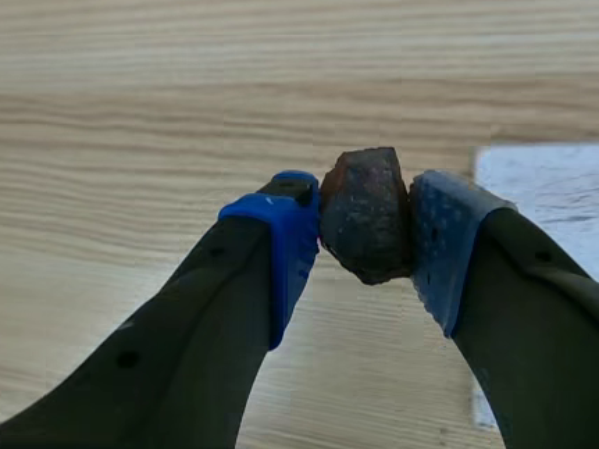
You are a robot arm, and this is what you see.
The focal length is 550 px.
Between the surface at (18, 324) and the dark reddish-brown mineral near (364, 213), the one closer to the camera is the dark reddish-brown mineral near (364, 213).
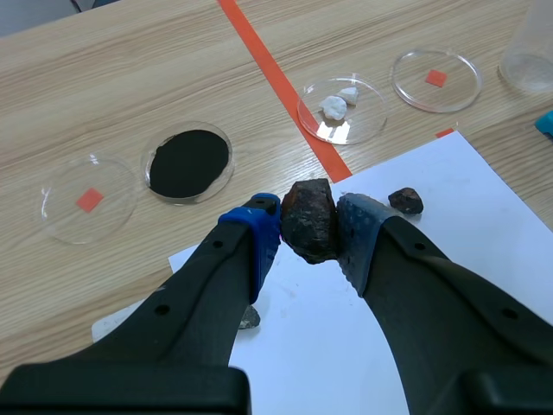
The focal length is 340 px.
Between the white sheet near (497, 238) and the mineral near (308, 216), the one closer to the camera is the mineral.
